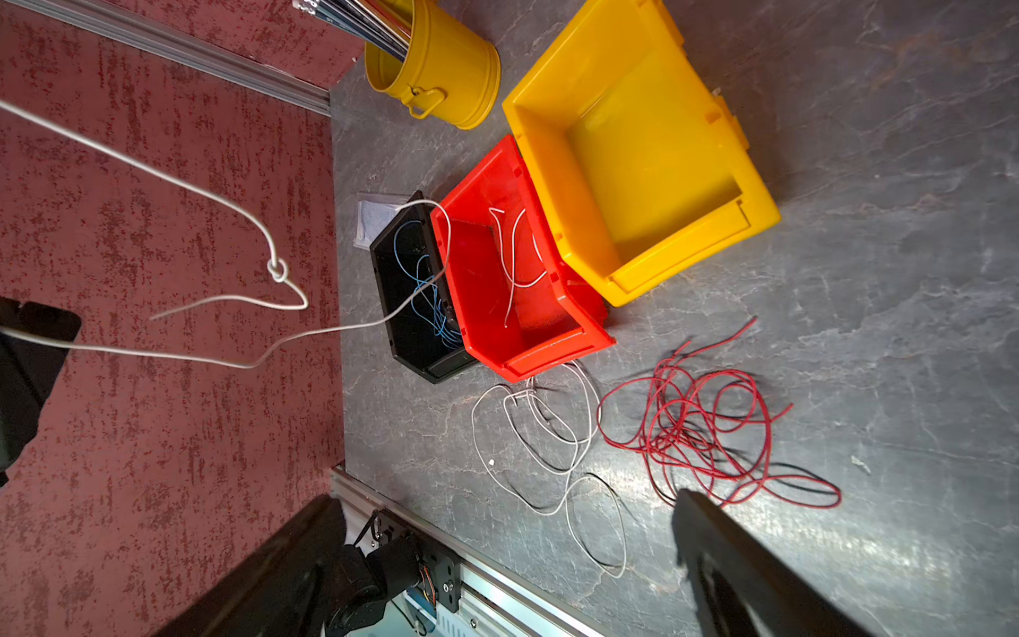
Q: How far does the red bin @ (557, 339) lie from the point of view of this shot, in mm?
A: Around 313 millimetres
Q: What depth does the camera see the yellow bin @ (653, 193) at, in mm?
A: Around 294 millimetres
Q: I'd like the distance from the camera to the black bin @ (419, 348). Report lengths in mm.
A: Around 448 millimetres
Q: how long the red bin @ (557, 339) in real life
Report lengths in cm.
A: Around 18.2 centimetres
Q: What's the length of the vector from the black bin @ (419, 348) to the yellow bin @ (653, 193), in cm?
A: Around 30.6 centimetres
